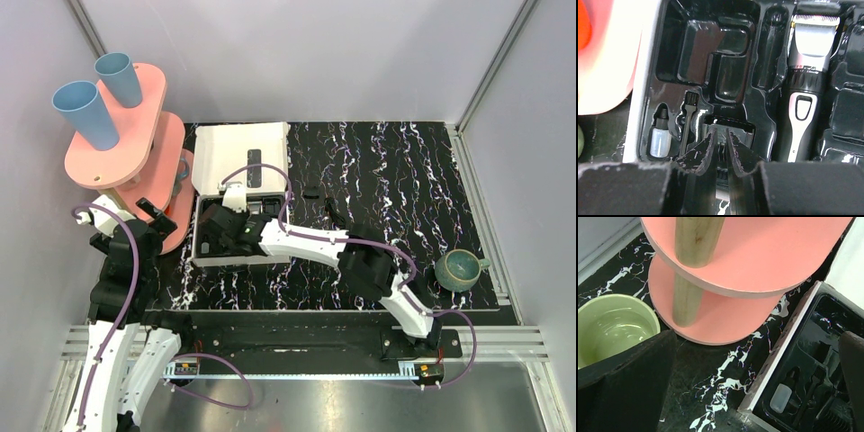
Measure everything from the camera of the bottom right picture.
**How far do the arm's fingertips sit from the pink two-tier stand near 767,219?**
136 millimetres

